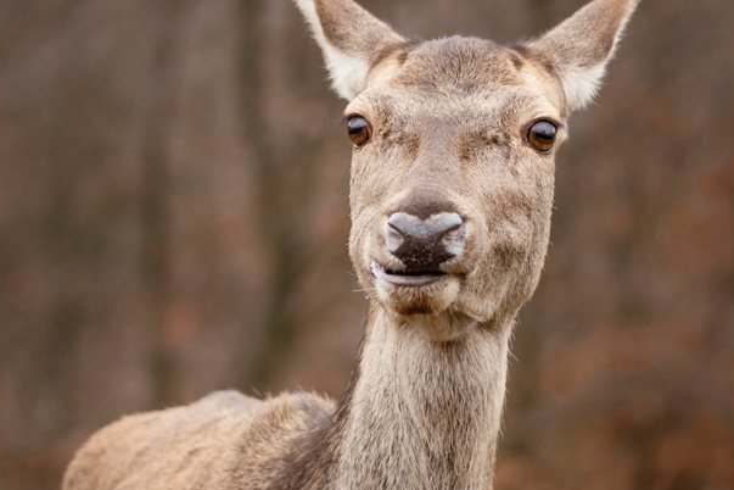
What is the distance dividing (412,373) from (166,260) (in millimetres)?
12476

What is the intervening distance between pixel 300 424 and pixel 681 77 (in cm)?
1057

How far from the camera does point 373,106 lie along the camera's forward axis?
7398 millimetres

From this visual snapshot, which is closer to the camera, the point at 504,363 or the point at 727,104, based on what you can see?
the point at 504,363

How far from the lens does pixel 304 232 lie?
62.2ft

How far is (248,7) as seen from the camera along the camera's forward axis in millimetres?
19397

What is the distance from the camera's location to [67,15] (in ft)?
62.0

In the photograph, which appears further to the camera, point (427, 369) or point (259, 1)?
point (259, 1)

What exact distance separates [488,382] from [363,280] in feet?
2.05

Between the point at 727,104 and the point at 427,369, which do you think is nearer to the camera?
the point at 427,369

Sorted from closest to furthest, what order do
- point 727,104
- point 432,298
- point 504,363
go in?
point 432,298 < point 504,363 < point 727,104

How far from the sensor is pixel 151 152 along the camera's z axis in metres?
19.0

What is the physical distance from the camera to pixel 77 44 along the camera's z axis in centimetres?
1888

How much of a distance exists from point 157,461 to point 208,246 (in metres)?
9.55

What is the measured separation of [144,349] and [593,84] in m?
10.8

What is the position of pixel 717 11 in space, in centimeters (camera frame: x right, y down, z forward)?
(345, -229, 1770)

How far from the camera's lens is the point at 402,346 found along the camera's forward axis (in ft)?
22.4

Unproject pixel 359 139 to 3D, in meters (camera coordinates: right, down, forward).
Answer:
(-0.03, -0.45, 7.64)

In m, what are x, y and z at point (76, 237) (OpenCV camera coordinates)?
(-3.07, -0.08, 18.91)

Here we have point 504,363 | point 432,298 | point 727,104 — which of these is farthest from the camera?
point 727,104

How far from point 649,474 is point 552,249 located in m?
2.46

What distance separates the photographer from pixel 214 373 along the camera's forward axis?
18.8m

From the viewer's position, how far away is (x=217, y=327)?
18832mm
